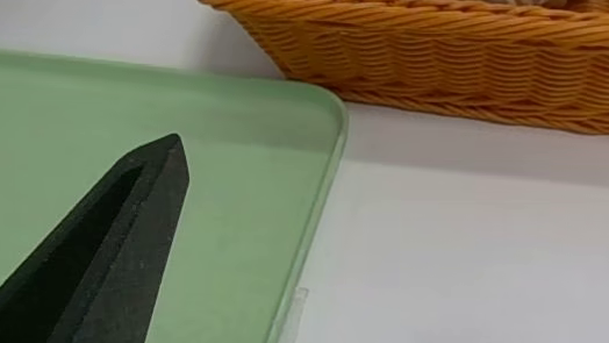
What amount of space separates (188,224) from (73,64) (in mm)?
148

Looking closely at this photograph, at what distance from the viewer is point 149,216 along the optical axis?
11.5 cm

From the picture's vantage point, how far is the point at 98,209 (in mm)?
111

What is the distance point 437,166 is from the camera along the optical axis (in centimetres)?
39.1

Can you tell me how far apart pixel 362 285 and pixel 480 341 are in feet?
0.194

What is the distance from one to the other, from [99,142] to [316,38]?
0.441ft

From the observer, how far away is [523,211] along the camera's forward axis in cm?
36.4

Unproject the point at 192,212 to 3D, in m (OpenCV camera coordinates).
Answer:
(-0.054, 0.020, 0.382)

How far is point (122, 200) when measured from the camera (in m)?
0.114

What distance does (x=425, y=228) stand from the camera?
362 mm

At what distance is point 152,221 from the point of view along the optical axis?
0.117 meters

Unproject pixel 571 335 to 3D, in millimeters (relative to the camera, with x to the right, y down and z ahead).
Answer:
(114, 70, 309)

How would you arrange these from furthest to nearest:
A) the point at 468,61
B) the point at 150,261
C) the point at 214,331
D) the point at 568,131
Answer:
the point at 568,131, the point at 468,61, the point at 214,331, the point at 150,261

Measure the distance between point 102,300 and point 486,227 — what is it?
11.20 inches

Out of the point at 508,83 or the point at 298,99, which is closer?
the point at 508,83

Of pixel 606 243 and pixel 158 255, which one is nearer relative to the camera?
pixel 158 255

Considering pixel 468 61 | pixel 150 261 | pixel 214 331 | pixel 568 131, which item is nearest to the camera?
pixel 150 261

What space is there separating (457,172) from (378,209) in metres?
0.049

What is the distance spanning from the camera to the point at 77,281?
101 mm

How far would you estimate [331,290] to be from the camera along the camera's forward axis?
340 millimetres

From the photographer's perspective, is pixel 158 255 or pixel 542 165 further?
pixel 542 165

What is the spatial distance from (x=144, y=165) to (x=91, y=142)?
12.58 inches

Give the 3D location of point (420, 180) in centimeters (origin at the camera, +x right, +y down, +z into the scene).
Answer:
(6.0, 0.5, 38.5)
